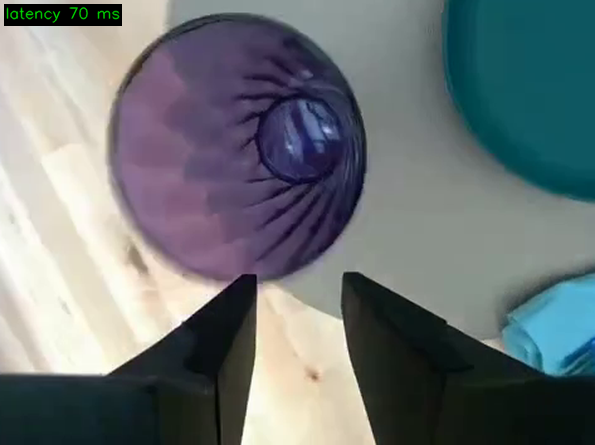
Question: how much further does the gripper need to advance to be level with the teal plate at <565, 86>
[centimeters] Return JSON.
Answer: {"value_cm": 14.9}

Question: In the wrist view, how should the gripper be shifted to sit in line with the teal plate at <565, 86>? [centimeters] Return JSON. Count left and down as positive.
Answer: {"left_cm": -16.1, "down_cm": -5.1}

